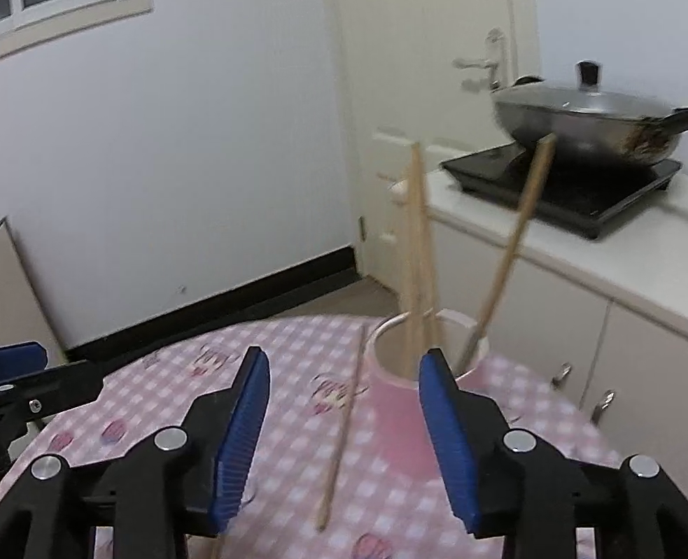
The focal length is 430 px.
Q: The spot at column 571, row 557 is how far from the camera, in cm?
A: 4.9 cm
Q: How far back from the lens is the spot at column 549, row 229, in cm?
A: 49.4 cm
Q: How far off is the spot at column 234, row 334 from the spot at column 571, row 557, in cm?
A: 48.6 cm
Q: Order the spot at column 135, row 179 and the spot at column 381, row 0 by distance to the camera: which is closest?
A: The spot at column 381, row 0
Q: Depth estimate for the spot at column 641, row 213, please. In cm, please.
A: 50.1 cm
Q: What's the spatial distance between the spot at column 135, row 179 and the spot at column 380, row 276, in cm?
A: 108.8 cm
